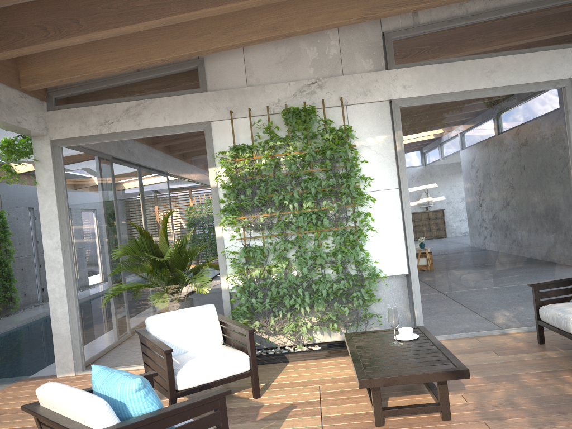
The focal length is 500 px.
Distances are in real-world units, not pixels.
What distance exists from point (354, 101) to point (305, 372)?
2875mm

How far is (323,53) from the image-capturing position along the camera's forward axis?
5.45 meters

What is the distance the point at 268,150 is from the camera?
5.32 metres

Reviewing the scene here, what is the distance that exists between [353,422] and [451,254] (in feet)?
8.30

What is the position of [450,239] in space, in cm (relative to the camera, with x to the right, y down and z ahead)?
(180, 27, 541)

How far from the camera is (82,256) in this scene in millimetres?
5590

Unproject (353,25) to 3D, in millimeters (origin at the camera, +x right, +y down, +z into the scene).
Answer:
(738, -2067, 5432)

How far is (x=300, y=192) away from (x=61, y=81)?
272 centimetres

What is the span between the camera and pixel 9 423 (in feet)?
13.9

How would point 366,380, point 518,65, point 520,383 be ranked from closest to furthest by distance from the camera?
point 366,380
point 520,383
point 518,65

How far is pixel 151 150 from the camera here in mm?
5556

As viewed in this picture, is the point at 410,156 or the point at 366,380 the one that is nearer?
the point at 366,380

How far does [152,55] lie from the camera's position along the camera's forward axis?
4.99 meters

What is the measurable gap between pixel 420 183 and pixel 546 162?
4.47 ft

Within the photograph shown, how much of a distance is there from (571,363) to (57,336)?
5.16m

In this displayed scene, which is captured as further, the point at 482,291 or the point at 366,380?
the point at 482,291

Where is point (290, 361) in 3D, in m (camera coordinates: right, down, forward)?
(0.04, 1.52, 5.15)

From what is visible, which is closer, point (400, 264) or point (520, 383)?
point (520, 383)

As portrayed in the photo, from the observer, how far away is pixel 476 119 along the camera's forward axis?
539cm

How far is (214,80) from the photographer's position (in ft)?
18.1

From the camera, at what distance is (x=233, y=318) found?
5.27 m

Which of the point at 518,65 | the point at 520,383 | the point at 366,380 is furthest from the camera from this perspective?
the point at 518,65

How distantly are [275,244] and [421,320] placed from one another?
1.79 m
